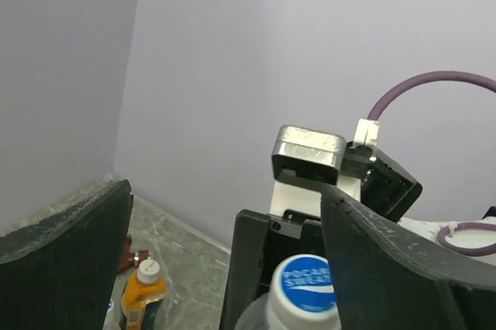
Is the cap located at 301,304 located at the right of the gripper, in this picture? Answer in JSON. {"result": true}
